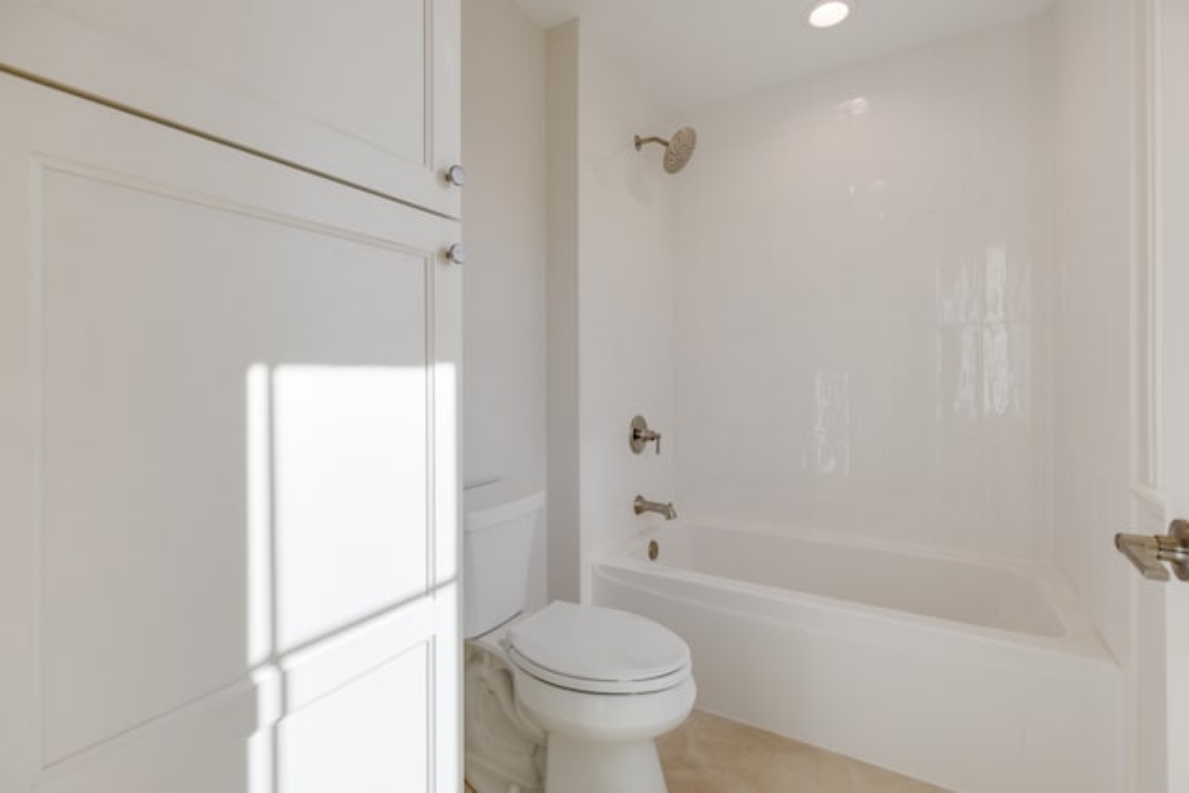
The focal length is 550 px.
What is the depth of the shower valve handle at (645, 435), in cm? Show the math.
Endpoints: (639, 414), (639, 454)
Real span ~ 17.3 cm
Span in pixels = 454 - 414 = 40 px
Distance from the camera = focal length * real span / span in pixels = 550 * 17.3 / 40 = 237.9 cm
